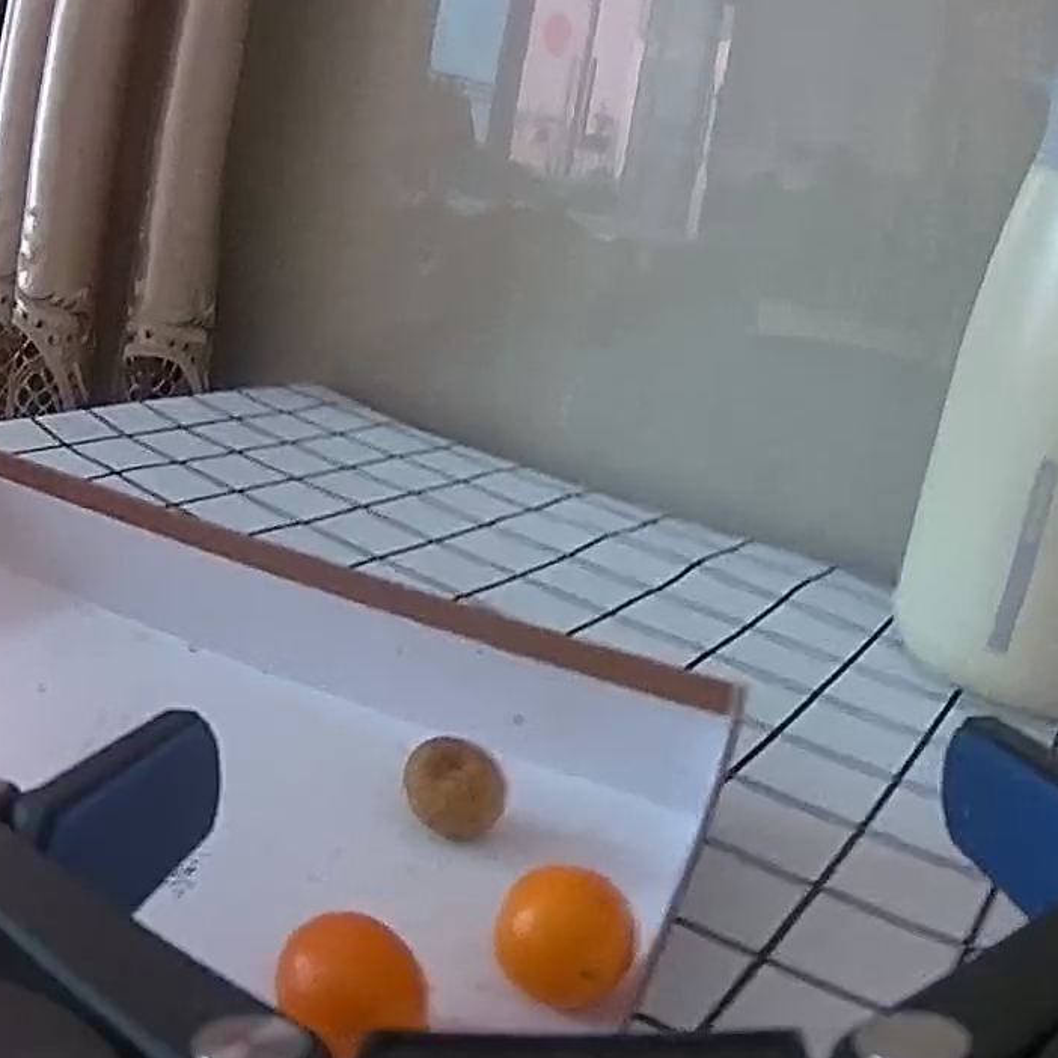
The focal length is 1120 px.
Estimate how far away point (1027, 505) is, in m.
0.412
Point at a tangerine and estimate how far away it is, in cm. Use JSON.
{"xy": [565, 933], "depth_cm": 22.4}
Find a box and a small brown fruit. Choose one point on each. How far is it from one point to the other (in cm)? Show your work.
Box: at (12, 614), depth ≈ 34.9 cm
Small brown fruit: at (448, 776), depth ≈ 28.1 cm
Gap across the image ≈ 16.5 cm
Depth gap = 34.9 − 28.1 = 6.8 cm
Straight-line distance = √(gap across the image² + depth gap²) = √(16.5² + 6.8²) = 17.8 cm
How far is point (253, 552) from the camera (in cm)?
34.9
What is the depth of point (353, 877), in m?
0.261
